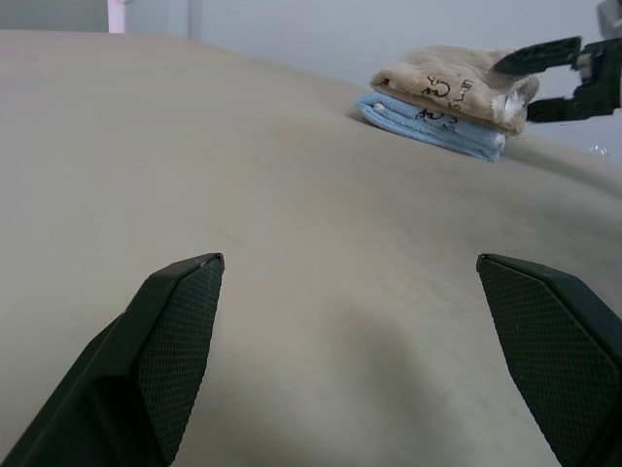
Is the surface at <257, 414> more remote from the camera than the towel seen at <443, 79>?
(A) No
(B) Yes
A
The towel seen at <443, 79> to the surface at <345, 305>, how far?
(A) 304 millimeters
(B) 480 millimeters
A
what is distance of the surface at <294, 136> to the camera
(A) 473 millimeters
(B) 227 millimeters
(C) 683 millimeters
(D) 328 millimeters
D
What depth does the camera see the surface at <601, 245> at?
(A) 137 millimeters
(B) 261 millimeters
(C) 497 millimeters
B
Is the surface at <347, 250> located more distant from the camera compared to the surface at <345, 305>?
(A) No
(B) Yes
B
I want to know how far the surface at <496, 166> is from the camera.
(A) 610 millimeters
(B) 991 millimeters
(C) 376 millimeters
C
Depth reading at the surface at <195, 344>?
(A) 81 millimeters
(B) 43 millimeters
A
